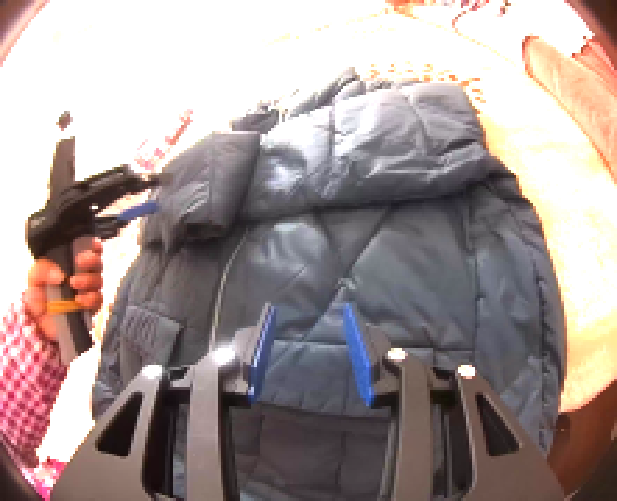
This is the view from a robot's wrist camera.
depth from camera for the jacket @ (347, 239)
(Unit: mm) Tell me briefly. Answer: About 184 millimetres from the camera.
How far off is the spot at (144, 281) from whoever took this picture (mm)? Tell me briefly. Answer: That's 280 millimetres.
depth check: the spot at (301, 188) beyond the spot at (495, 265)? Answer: Yep.
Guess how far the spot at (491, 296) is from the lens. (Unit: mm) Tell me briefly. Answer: 116 millimetres or so.
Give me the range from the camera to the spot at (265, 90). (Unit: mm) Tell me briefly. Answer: The camera is 554 millimetres from the spot at (265, 90).
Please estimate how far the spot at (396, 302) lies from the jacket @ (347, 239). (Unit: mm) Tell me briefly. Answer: Roughly 64 millimetres.
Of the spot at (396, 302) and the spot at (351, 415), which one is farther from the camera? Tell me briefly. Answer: It's the spot at (396, 302).
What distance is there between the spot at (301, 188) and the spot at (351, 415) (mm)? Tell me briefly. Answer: I get 187 millimetres.
